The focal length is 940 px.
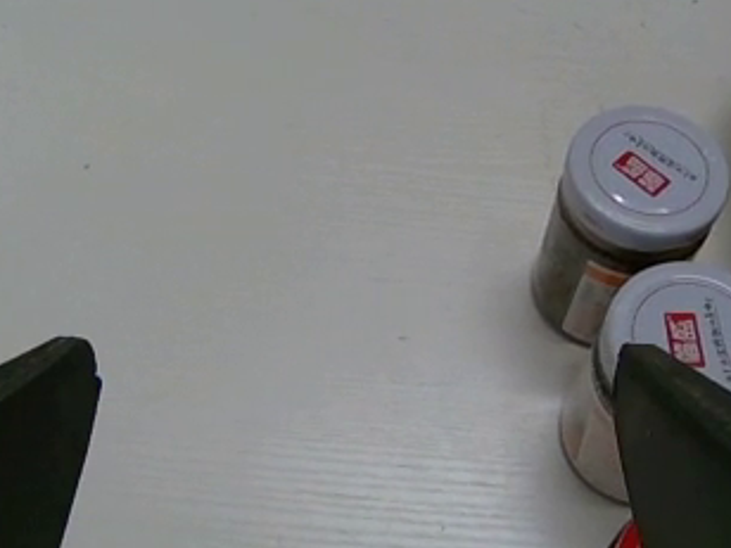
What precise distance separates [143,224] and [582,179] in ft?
0.709

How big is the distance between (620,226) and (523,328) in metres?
0.096

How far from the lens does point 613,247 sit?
344mm

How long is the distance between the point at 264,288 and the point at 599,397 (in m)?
0.171

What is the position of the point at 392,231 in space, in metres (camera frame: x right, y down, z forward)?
(0.013, -0.021, 0.446)

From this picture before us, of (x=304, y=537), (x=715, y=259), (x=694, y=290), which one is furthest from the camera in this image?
(x=715, y=259)

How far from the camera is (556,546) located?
37.0 cm

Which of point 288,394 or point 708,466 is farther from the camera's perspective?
point 288,394

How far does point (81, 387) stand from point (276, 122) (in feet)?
1.143

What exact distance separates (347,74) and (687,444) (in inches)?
16.01

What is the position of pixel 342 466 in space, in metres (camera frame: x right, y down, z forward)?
(-0.009, 0.080, 0.389)

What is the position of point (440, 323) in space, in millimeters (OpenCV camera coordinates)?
(34, 22, 421)

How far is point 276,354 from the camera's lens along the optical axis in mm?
415

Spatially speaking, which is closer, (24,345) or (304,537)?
(304,537)

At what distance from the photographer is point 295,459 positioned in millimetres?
391

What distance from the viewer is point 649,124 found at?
35.6 centimetres

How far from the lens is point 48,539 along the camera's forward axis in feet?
0.436

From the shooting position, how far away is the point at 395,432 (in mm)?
396

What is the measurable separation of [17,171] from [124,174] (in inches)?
2.13

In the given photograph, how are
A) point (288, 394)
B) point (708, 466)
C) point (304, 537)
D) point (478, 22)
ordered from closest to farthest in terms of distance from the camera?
point (708, 466), point (304, 537), point (288, 394), point (478, 22)

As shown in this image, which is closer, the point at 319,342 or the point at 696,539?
the point at 696,539

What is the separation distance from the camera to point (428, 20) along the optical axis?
0.516 meters

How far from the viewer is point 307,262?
0.439m
